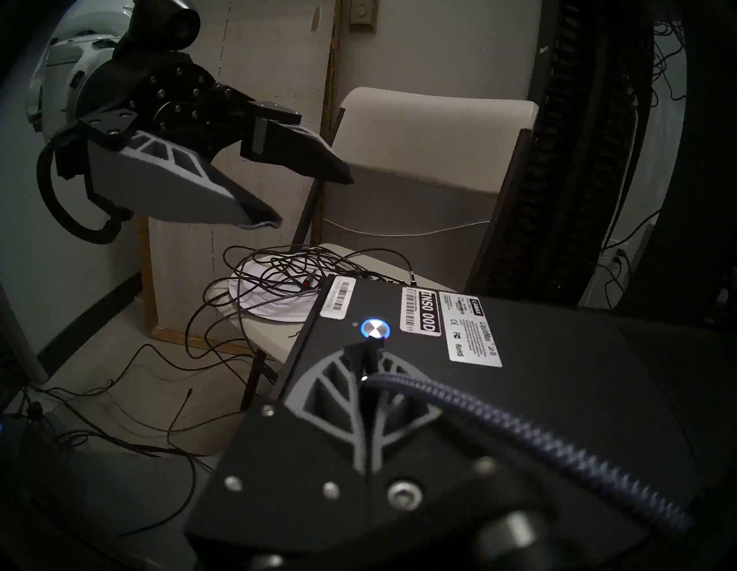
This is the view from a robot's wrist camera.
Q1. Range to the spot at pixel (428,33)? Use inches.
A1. Roughly 28.7 in

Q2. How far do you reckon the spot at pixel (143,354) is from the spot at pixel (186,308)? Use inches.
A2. Roughly 9.3 in

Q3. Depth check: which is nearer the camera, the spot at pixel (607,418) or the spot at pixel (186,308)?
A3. The spot at pixel (607,418)

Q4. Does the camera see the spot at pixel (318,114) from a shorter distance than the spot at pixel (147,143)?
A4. No

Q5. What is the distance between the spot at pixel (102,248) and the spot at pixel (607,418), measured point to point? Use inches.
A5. Roughly 57.9 in

